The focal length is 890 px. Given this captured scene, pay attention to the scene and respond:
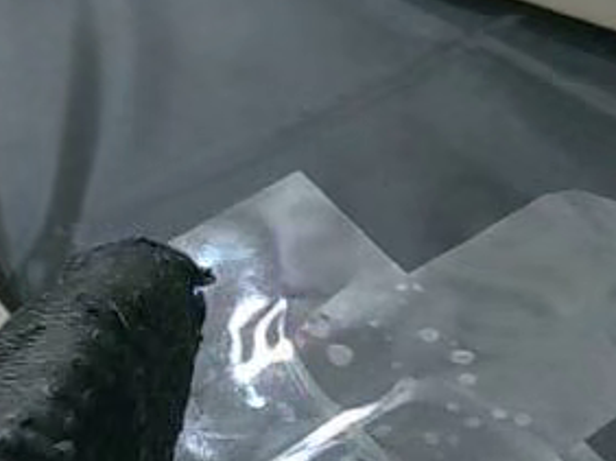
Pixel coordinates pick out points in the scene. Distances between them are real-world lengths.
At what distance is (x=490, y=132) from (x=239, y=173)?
68mm

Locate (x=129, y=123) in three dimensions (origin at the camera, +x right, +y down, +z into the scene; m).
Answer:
(-0.052, -0.032, 0.269)

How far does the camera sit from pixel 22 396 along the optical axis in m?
0.07

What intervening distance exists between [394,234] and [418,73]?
6.9cm

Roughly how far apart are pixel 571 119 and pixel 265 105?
89 mm

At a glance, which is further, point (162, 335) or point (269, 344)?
point (269, 344)

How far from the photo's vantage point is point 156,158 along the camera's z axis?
0.830 feet

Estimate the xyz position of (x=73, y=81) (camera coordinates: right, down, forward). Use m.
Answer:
(-0.074, -0.048, 0.293)

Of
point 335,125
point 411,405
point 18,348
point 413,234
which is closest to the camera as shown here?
point 18,348

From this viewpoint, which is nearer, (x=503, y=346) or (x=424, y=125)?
(x=503, y=346)

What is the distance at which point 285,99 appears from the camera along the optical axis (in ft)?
0.86

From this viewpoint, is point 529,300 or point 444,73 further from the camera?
point 444,73

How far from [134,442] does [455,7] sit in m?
0.23

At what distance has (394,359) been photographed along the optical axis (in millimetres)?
182

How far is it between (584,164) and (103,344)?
0.16 metres

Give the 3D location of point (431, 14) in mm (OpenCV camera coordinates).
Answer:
(40, -70, 282)

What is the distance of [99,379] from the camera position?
7.6cm

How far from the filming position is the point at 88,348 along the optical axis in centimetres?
7.7

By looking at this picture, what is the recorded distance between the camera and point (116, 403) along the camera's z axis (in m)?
0.08

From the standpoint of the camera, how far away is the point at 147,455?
84 millimetres

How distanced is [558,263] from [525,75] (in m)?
0.08

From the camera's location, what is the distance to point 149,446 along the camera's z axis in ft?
0.28

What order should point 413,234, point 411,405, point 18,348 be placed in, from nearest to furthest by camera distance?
point 18,348, point 411,405, point 413,234
